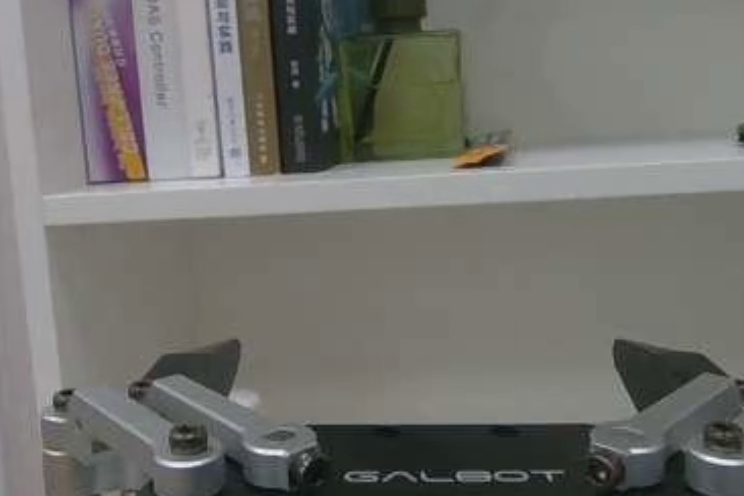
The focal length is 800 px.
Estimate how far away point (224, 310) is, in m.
0.727
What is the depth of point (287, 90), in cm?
51.1
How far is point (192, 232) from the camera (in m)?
0.720
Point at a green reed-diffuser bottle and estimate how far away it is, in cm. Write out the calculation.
Pixel: (405, 110)
Opposite edges: (345, 78), (460, 73)
Size in the image = √((460 − 345)² + (78 − 73)²) = 115 px
Actual size ≈ 8.2 cm
Distance from the camera = focal length × actual size / size in the image = 800 × 8.2 / 115 = 57.0 cm
